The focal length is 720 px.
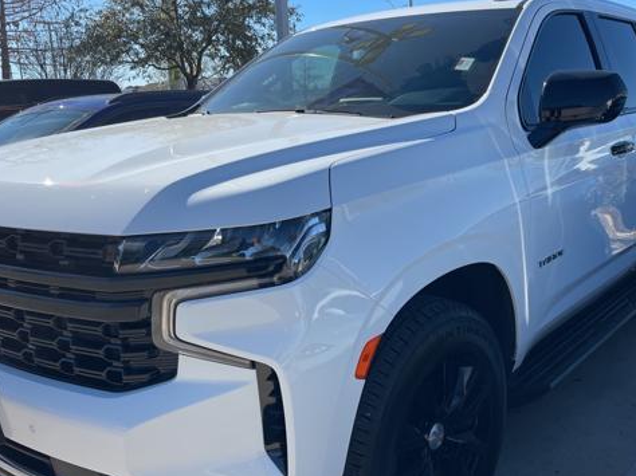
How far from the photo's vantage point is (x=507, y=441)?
11.0ft

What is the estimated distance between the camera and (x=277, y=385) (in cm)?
179

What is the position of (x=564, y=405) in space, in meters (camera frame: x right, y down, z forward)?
(1.29, 0.88, 3.71)

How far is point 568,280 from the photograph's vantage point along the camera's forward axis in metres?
3.15

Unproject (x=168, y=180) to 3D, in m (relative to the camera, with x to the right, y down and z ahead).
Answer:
(-0.38, -0.15, 1.84)

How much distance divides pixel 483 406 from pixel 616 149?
1646 millimetres

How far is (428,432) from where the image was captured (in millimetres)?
2326

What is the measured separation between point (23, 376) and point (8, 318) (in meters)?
0.18

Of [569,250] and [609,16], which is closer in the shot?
[569,250]

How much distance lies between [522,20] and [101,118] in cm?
318

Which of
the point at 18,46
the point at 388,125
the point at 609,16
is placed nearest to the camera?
the point at 388,125

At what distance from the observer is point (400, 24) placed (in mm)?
3458

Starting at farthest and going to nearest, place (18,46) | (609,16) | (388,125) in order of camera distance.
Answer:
1. (18,46)
2. (609,16)
3. (388,125)

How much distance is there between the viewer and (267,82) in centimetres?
362

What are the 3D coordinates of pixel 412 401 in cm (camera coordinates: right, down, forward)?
(29, 50, 219)

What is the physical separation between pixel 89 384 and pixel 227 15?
13221 mm

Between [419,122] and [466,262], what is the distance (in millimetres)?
510

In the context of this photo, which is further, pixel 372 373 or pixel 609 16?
pixel 609 16

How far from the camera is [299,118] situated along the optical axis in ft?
9.22

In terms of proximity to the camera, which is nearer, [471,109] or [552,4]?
[471,109]

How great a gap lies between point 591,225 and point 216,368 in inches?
84.9

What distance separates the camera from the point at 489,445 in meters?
2.63

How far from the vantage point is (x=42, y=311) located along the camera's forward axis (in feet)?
6.38
